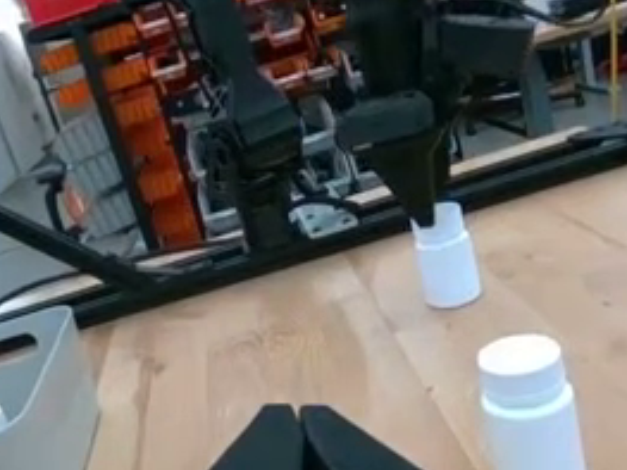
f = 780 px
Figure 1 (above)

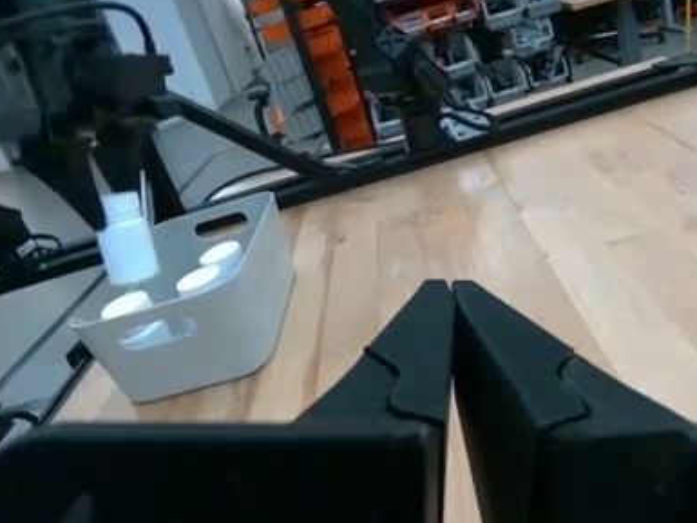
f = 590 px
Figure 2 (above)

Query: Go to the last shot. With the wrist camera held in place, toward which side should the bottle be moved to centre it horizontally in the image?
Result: right
